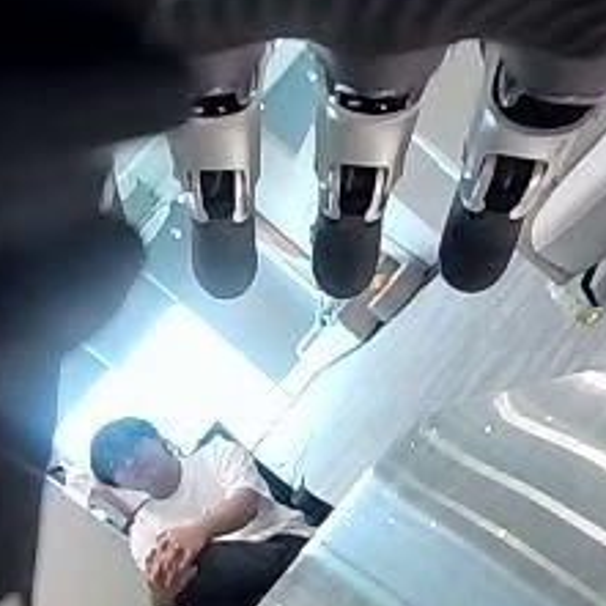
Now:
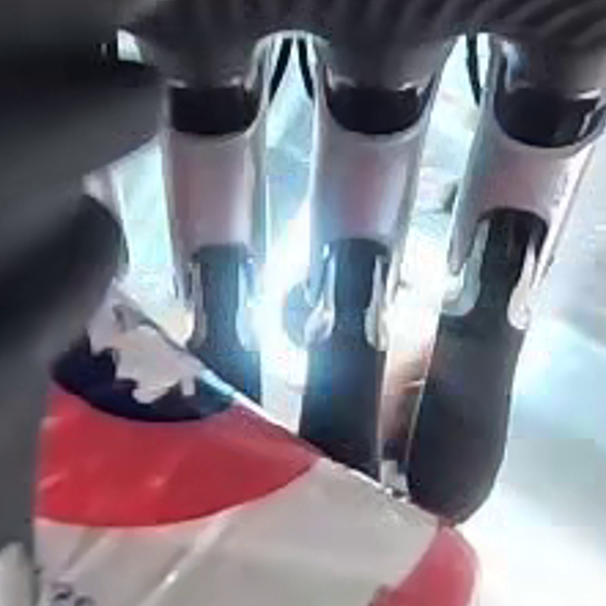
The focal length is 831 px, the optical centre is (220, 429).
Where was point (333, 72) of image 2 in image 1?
on the gripper
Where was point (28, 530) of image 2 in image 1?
on the gripper
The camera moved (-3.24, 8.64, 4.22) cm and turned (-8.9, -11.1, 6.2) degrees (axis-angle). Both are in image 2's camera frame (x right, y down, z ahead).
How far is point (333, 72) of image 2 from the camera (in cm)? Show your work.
In image 1: it moves with the camera, so can't triangulate
Depth ≈ 11.7 cm
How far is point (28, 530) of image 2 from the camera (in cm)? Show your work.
In image 1: it moves with the camera, so can't triangulate
Depth ≈ 7.3 cm
